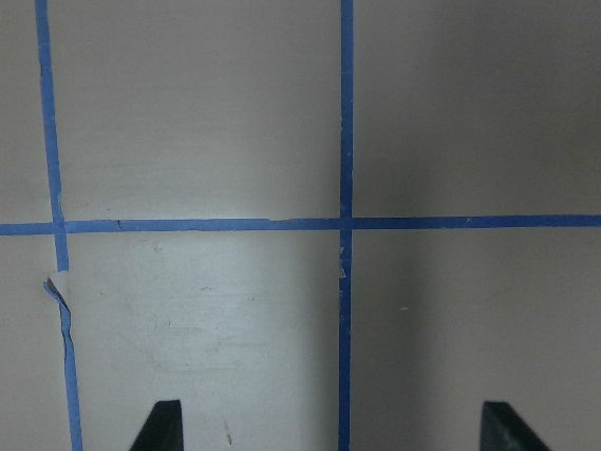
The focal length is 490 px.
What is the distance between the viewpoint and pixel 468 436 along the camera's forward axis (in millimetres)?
440

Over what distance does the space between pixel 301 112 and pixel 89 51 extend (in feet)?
0.580

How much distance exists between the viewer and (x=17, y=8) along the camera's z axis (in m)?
0.388

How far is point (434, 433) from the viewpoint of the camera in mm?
439

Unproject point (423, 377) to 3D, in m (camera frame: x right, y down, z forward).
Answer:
(0.108, 0.135, 0.432)

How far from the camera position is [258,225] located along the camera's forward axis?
1.353 ft

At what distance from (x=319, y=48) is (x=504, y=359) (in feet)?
1.012

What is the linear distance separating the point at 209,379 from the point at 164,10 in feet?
1.021

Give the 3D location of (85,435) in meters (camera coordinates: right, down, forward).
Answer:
(-0.196, 0.191, 0.436)

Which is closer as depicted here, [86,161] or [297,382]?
[86,161]

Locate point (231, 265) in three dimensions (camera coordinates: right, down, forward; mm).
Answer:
(-59, 34, 417)

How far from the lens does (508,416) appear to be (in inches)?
5.17

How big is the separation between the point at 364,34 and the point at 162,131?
0.181 m

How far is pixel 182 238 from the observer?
0.413 meters

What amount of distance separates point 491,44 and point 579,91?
0.081 meters

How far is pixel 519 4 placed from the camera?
39.2cm

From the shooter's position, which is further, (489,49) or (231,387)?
(231,387)

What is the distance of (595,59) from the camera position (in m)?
0.398

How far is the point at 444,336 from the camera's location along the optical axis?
0.427 m

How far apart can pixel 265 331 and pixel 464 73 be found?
0.884 ft

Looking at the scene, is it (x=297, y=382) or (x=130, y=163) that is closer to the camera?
(x=130, y=163)
